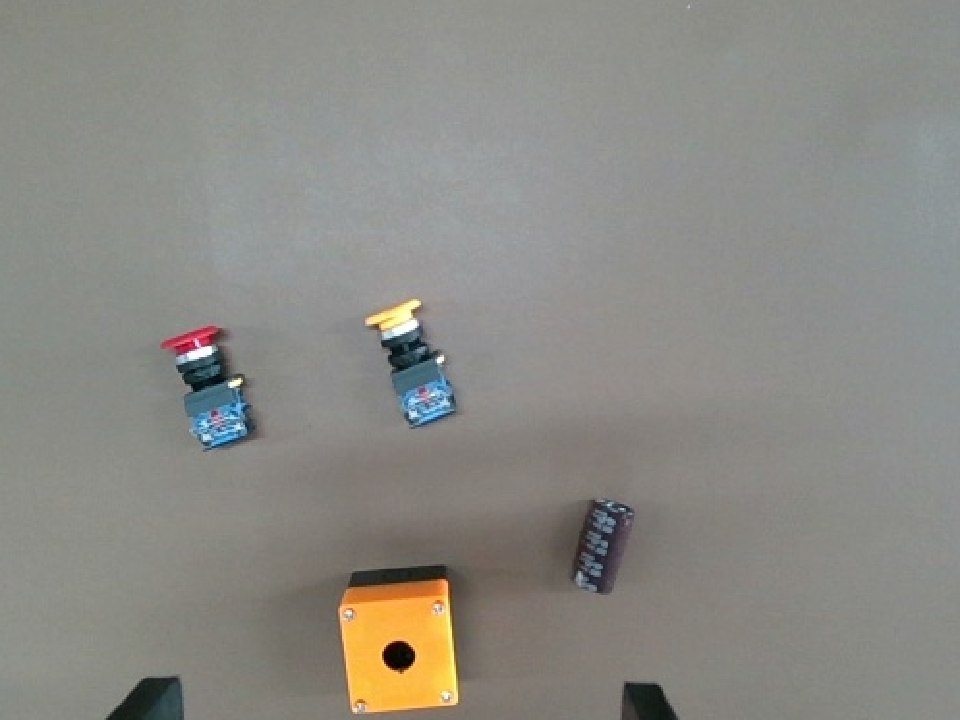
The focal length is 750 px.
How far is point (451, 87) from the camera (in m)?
0.49
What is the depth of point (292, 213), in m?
0.50
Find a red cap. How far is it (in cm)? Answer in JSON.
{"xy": [180, 344], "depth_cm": 48.5}
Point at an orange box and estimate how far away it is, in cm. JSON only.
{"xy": [396, 618], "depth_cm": 48.9}
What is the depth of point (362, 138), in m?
0.49
